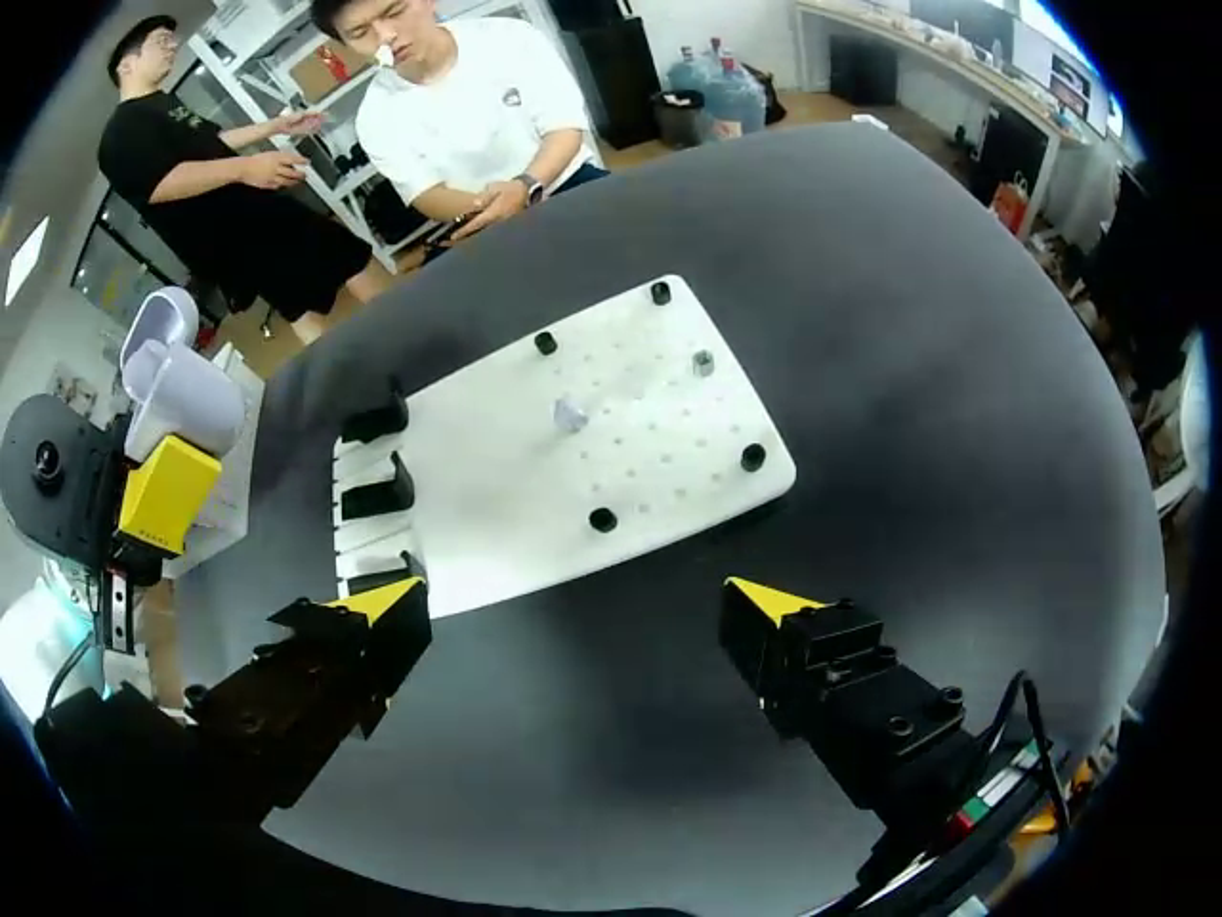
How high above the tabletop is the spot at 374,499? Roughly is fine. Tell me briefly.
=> The spot at 374,499 is 29 mm above the tabletop.
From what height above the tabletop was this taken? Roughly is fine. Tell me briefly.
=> The lens's height over the tabletop is 202 mm.
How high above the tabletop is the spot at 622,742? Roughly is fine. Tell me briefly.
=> Measured up from the tabletop, the spot at 622,742 is at 0 mm.
